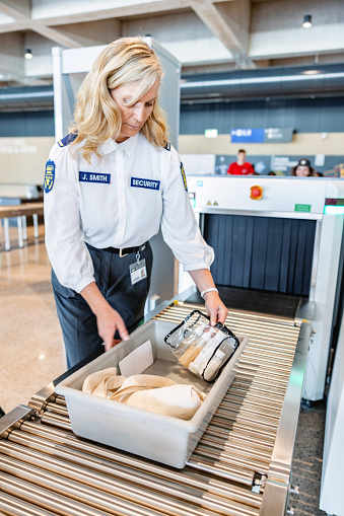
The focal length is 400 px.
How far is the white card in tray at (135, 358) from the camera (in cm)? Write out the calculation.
Opposite edges: (120, 373), (152, 347)
Real size ≈ 10.7 cm
Size in pixels = √((152 − 120)² + (373 − 347)²) = 41 px
Depth = focal length × real size / size in pixels = 400 × 10.7 / 41 = 104.4 cm
